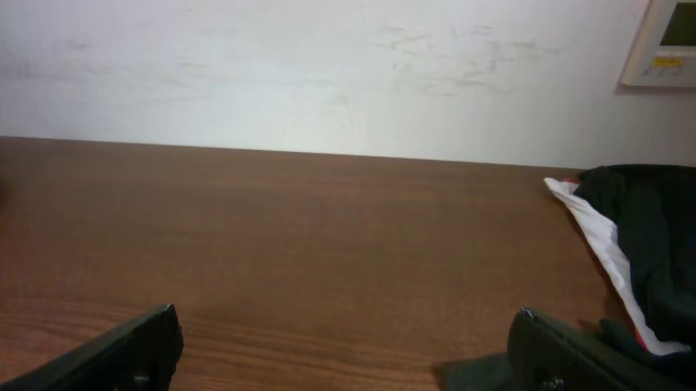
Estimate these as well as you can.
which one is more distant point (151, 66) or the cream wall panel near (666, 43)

Point (151, 66)

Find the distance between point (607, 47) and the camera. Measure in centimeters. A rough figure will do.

51cm

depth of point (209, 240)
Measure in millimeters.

414mm

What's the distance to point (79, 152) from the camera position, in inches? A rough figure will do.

25in

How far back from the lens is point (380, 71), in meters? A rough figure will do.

0.56m

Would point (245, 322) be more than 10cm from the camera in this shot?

Yes

